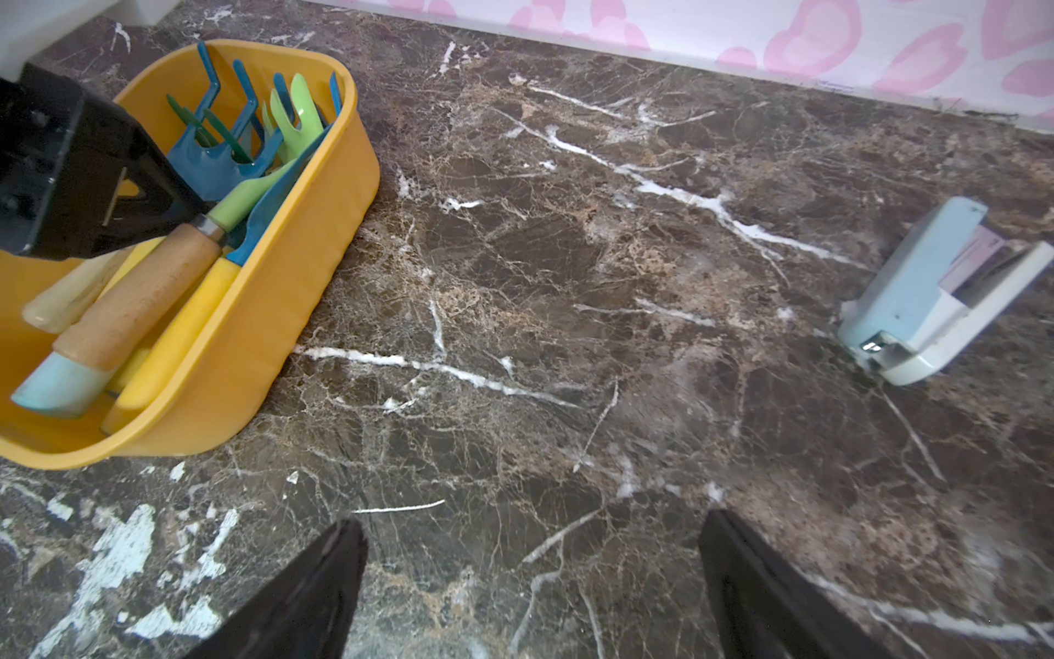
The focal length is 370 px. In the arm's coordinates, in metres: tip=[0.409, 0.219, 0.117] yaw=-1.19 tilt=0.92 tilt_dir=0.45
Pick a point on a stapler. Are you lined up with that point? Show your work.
Stapler: at (953, 275)
Going straight down, the gripper lands at: (550, 535)
Offset right in the image ≈ 0.210 m
Offset up in the image ≈ 0.113 m
Image right, in the arm's axes = (cos(yaw), sin(yaw)) = (cos(-1.19), sin(-1.19)) = (0.372, -0.928)
Image up, in the arm's axes = (-sin(yaw), cos(yaw)) = (0.928, 0.372)
Move = offset right × image right + offset up × image up = 0.210 × (0.372, -0.928) + 0.113 × (0.928, 0.372) = (0.183, -0.153) m
New position = tip + move = (0.409, 0.219) + (0.183, -0.153) = (0.592, 0.066) m
Length of the move = √(0.183² + (-0.153)²) = 0.239 m
Lined up (within 0.02 m)? 0.239 ≥ 0.02, so no
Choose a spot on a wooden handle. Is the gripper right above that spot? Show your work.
Wooden handle: at (100, 341)
Going straight down, the gripper lands at: (550, 535)
Offset right in the image ≈ -0.219 m
Offset up in the image ≈ 0.078 m
Image right, in the arm's axes = (cos(yaw), sin(yaw)) = (cos(-1.19), sin(-1.19)) = (0.372, -0.928)
Image up, in the arm's axes = (-sin(yaw), cos(yaw)) = (0.928, 0.372)
Move = offset right × image right + offset up × image up = -0.219 × (0.372, -0.928) + 0.078 × (0.928, 0.372) = (-0.009, 0.232) m
New position = tip + move = (0.409, 0.219) + (-0.009, 0.232) = (0.400, 0.451) m
Length of the move = √((-0.009)² + 0.232²) = 0.232 m
Lined up (within 0.02 m)? 0.232 ≥ 0.02, so no
